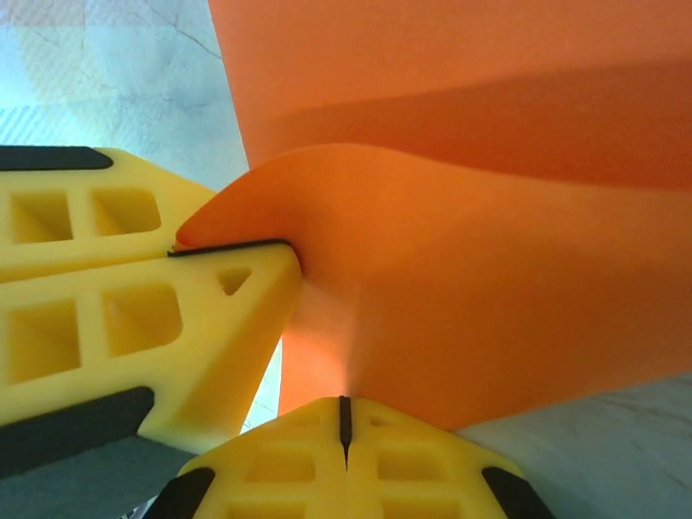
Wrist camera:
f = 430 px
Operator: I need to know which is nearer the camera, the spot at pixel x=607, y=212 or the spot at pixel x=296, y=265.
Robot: The spot at pixel x=607, y=212.
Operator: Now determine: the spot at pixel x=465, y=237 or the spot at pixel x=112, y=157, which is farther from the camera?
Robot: The spot at pixel x=112, y=157.
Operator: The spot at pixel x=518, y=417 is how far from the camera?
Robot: ~6.2 cm.
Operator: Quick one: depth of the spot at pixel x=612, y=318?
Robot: ~4.5 cm.
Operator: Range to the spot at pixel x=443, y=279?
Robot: ~6.0 cm.
